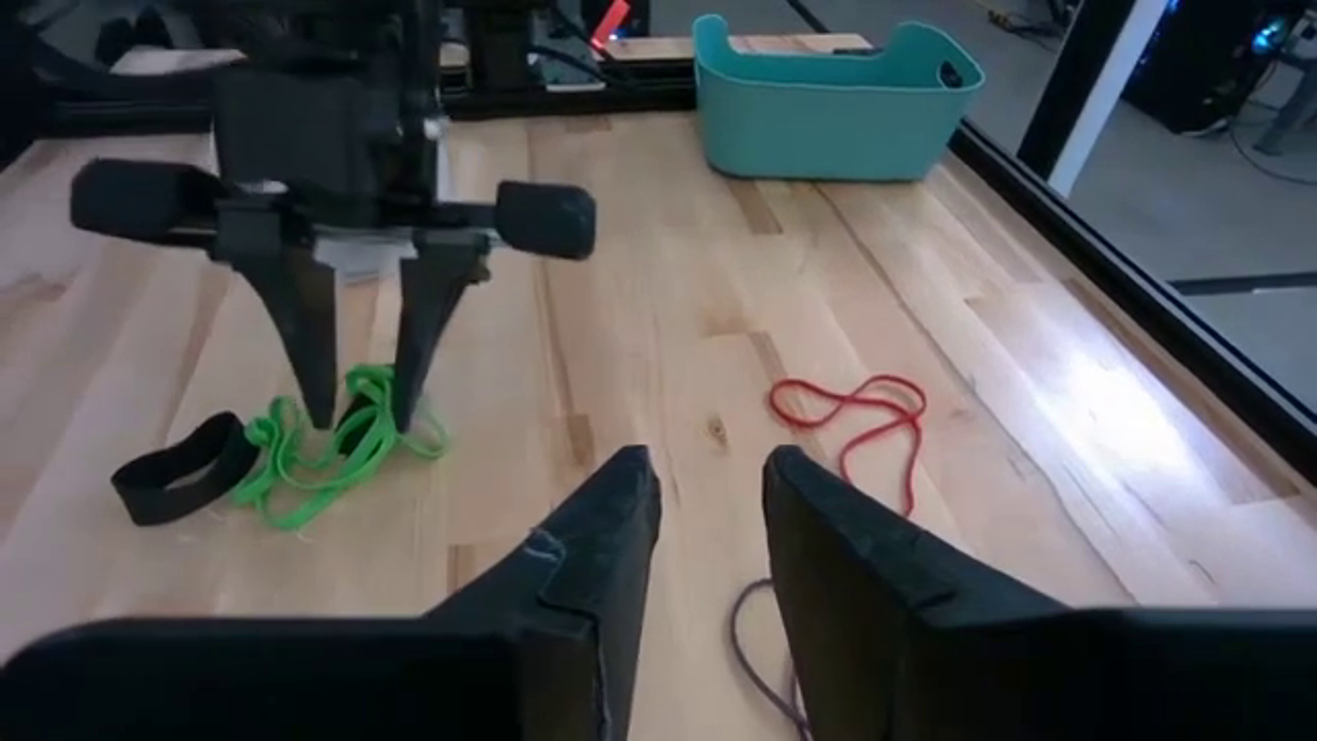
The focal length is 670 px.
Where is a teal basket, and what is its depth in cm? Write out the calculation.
Position in the image: (820, 116)
Endpoints: (698, 94), (965, 105)
Size in the image = √((965 - 698)² + (105 - 94)²) = 267 px
True size ≈ 18.6 cm
Depth = focal length × true size / size in the image = 670 × 18.6 / 267 = 46.7 cm
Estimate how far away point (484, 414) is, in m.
0.33
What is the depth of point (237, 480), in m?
0.29
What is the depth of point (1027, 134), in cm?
168.6
